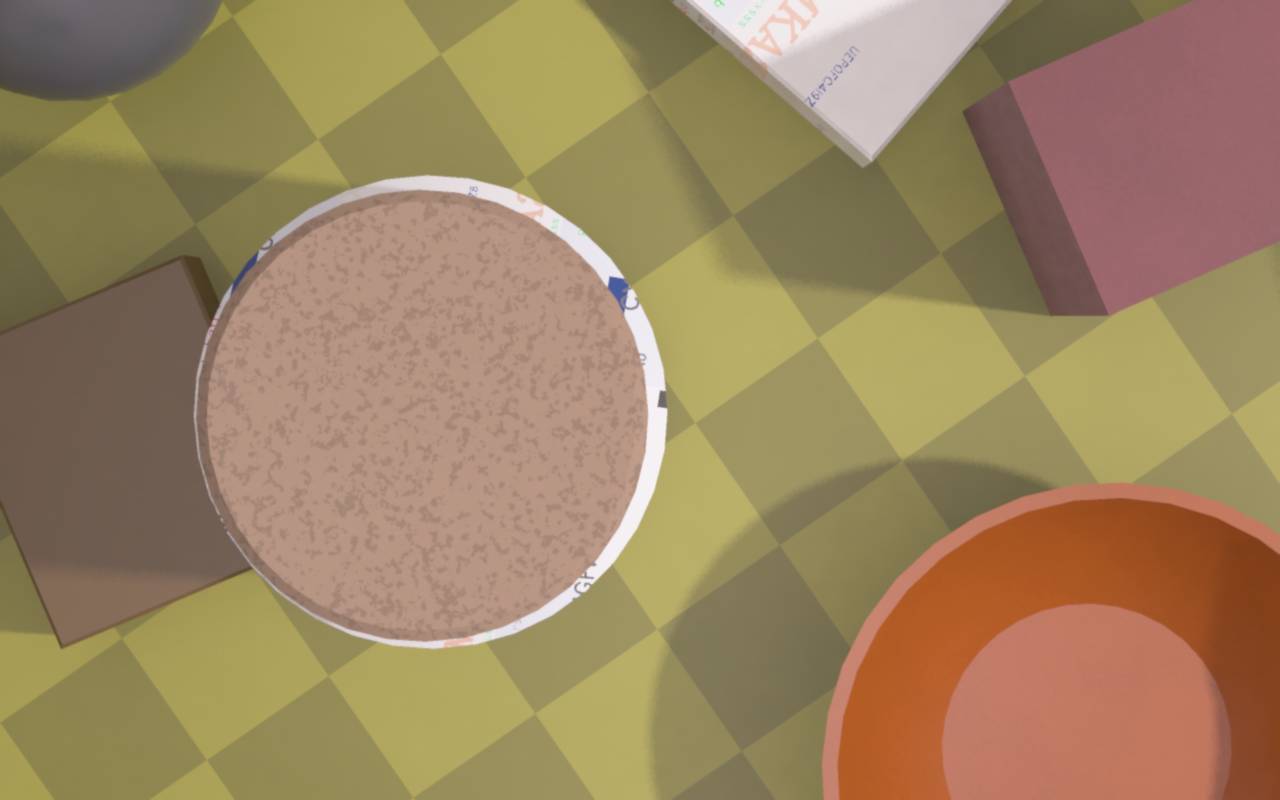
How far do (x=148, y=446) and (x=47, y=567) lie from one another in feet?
0.10

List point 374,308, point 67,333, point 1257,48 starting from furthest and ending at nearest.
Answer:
point 67,333
point 1257,48
point 374,308

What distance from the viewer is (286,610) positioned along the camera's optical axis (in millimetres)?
581

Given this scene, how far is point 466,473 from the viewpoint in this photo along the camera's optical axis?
449 millimetres

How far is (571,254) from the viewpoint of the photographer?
0.45 metres

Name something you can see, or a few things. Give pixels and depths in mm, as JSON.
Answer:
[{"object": "box", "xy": [112, 451], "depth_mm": 556}]

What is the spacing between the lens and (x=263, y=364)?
0.45 metres

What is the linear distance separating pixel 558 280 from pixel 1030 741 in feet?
0.60

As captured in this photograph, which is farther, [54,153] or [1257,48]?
[54,153]

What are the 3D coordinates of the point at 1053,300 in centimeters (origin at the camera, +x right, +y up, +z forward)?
(8.3, 2.0, 56.6)

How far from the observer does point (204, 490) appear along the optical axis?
55.6 centimetres

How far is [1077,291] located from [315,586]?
0.17m

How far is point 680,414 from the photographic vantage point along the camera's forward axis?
58.0cm

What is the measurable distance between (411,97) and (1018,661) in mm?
170

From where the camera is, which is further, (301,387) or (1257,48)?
(1257,48)

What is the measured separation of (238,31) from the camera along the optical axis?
57.7 centimetres

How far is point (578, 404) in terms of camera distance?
0.45 m

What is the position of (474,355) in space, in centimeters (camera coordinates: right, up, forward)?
(-2.6, 0.7, 44.9)
